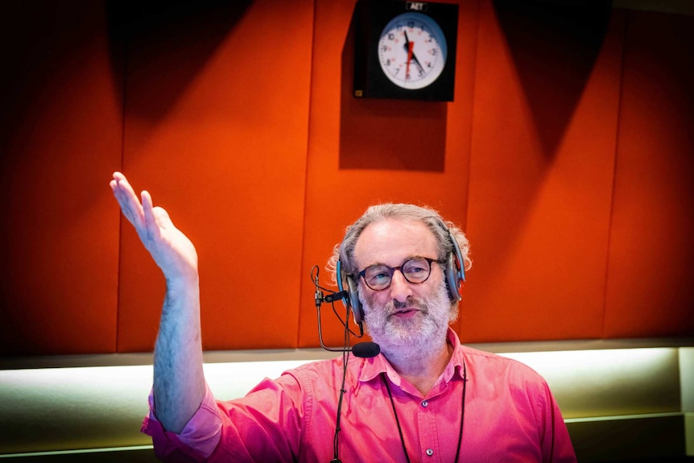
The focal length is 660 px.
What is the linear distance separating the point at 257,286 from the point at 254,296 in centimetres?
4

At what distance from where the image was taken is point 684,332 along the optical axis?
3297mm

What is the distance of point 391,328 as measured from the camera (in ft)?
5.47

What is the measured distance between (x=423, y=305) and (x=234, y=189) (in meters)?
1.14

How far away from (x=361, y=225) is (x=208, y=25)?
3.77ft

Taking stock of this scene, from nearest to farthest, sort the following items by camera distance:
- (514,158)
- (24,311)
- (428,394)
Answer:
(428,394), (24,311), (514,158)

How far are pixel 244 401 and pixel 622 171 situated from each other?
227 centimetres

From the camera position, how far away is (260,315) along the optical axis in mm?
2662

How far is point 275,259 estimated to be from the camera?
2.65 m

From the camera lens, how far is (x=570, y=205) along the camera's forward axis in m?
3.03

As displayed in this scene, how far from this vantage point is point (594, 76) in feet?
9.87

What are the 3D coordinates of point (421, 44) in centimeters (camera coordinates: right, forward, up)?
(30, 268, 76)

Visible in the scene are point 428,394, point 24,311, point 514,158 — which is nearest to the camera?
point 428,394

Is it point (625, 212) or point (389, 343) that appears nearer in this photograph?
point (389, 343)

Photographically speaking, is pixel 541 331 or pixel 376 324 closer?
pixel 376 324

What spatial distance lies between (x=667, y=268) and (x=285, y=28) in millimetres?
2161

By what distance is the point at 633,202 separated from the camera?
10.3 ft

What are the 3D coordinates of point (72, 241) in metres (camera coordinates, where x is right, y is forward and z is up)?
(-1.00, 2.40, -0.04)

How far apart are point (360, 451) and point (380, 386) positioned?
0.17m

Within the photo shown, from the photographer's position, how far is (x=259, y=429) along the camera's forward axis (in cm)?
156

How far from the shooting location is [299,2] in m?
2.58

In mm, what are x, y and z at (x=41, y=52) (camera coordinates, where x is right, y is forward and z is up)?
(-1069, 2301, 625)

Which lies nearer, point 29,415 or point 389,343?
point 389,343
